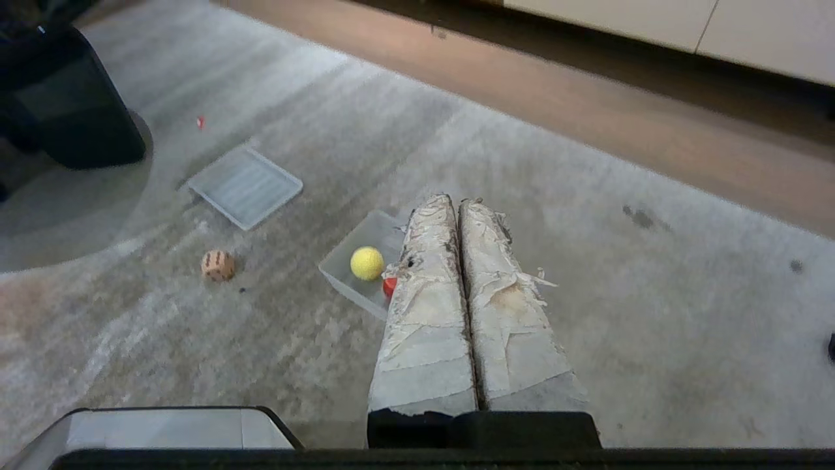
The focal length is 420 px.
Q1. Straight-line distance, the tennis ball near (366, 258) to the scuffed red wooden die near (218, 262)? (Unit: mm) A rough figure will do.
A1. 319 mm

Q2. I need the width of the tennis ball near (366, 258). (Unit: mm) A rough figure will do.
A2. 67 mm

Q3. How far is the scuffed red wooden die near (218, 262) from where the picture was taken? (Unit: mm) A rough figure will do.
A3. 880 mm

